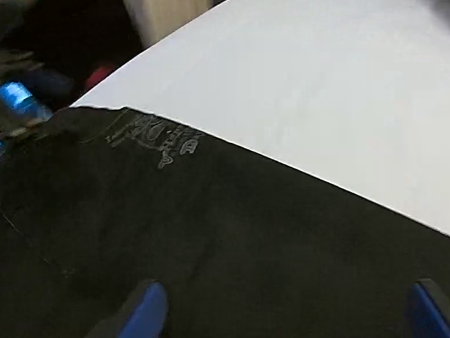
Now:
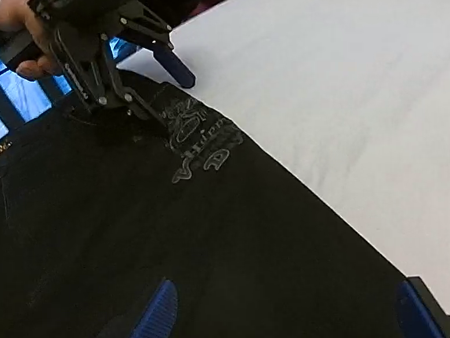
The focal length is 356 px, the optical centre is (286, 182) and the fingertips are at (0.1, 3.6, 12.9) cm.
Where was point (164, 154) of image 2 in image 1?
[142, 152]
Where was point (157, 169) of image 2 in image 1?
[141, 164]
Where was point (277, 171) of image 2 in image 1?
[242, 152]
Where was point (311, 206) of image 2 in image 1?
[283, 172]
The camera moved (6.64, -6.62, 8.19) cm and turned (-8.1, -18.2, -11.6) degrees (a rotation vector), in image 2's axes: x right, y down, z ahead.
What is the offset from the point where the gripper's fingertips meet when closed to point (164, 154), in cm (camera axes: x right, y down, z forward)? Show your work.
Same point in image 1: (142, 152)
Lens distortion: small
Corrected for the turn = (142, 152) rotated by (8.1, 18.2, 11.6) degrees = (273, 88)
Disparity in x = 273 - 164 = 109 px
Pixels from centre = 273 - 286 = -13 px
Depth = (focal length * move right - pixels from centre * move ahead) / disparity = (356 * 6.64 - (-13) * 8.19) / 109 = (2363.84 - (-106.47)) / 109 = 2470.31 / 109 = 22.7 cm
Right of the camera ≈ -8.1 cm
Down from the camera ≈ -1.8 cm
From the fingertips = (right, down, depth) - fingertips = (-8.1, -1.8, 22.7) - (0.1, 3.6, 12.9) = (-8.2, -5.4, 9.8) cm
Between the fingers? no
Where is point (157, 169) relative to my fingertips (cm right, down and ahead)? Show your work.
Same point in image 1: (141, 164)
Lens distortion: small
Corrected for the turn = (141, 164) rotated by (8.1, 18.2, 11.6) degrees = (270, 99)
Disparity in x = 270 - 157 = 113 px
Pixels from centre = 270 - 286 = -16 px
Depth = (focal length * move right - pixels from centre * move ahead) / disparity = (356 * 6.64 - (-16) * 8.19) / 113 = (2363.84 - (-131.04)) / 113 = 2494.88 / 113 = 22.1 cm
Right of the camera ≈ -8.3 cm
Down from the camera ≈ -0.8 cm
From the fingertips = (right, down, depth) - fingertips = (-8.3, -0.8, 22.1) - (0.1, 3.6, 12.9) = (-8.4, -4.4, 9.2) cm
Between the fingers? no
